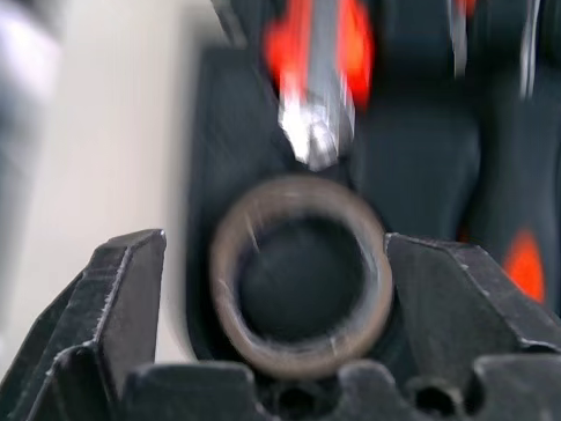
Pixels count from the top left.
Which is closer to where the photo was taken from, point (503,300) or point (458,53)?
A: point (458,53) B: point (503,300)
B: point (503,300)
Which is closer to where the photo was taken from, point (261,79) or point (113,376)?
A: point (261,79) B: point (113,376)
B: point (113,376)
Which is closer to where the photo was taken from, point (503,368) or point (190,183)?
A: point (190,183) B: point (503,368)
B: point (503,368)
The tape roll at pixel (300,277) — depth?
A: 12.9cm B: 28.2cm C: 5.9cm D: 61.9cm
A: 12.9cm
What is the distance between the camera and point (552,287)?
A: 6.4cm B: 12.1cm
B: 12.1cm
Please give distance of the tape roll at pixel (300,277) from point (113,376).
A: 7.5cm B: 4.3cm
A: 7.5cm
